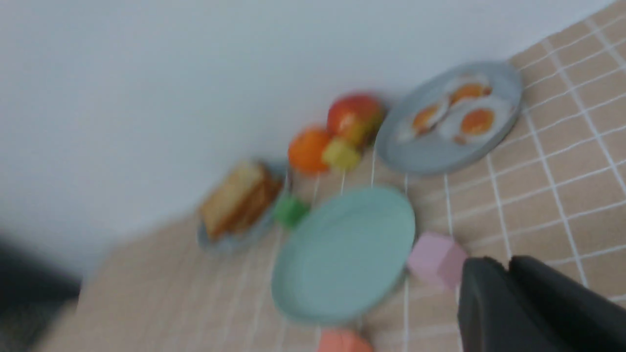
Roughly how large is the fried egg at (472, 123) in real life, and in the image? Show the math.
True size: about 6.9 cm
Edge pixels: (457, 143), (494, 96)
Size in the image = sqrt((494 - 457)^2 + (143 - 96)^2) = 60 px
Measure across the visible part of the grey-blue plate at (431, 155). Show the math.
True size: about 18.0 cm
Edge pixels: (379, 156), (522, 85)
Size in the image = sqrt((522 - 379)^2 + (156 - 85)^2) = 160 px
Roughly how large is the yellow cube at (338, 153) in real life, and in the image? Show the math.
True size: about 4.9 cm
Edge pixels: (327, 146), (356, 165)
Size in the image = sqrt((356 - 327)^2 + (165 - 146)^2) = 35 px
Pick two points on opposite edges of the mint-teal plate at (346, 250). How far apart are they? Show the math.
True size: about 18.0 cm
Edge pixels: (289, 319), (402, 194)
Size in the image = sqrt((402 - 289)^2 + (319 - 194)^2) = 169 px
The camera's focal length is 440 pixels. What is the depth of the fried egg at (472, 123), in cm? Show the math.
Distance from the camera = focal length * true size / size in the image = 440 * 6.9 / 60 = 50.6 cm
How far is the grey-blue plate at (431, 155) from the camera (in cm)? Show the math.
Distance from the camera = focal length * true size / size in the image = 440 * 18.0 / 160 = 49.5 cm
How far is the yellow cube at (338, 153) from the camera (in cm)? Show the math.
Distance from the camera = focal length * true size / size in the image = 440 * 4.9 / 35 = 61.6 cm
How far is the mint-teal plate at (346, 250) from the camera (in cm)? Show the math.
Distance from the camera = focal length * true size / size in the image = 440 * 18.0 / 169 = 46.9 cm
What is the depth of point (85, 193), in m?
0.877
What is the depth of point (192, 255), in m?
0.726
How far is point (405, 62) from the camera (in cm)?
59.0
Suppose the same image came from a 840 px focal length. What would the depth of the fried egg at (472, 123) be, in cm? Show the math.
Distance from the camera = focal length * true size / size in the image = 840 * 6.9 / 60 = 96.6 cm
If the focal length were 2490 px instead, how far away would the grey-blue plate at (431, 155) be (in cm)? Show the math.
Distance from the camera = focal length * true size / size in the image = 2490 * 18.0 / 160 = 280.1 cm
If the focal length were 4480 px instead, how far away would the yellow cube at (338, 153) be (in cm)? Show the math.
Distance from the camera = focal length * true size / size in the image = 4480 * 4.9 / 35 = 627.2 cm
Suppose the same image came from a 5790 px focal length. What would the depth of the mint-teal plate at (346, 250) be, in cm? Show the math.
Distance from the camera = focal length * true size / size in the image = 5790 * 18.0 / 169 = 616.7 cm
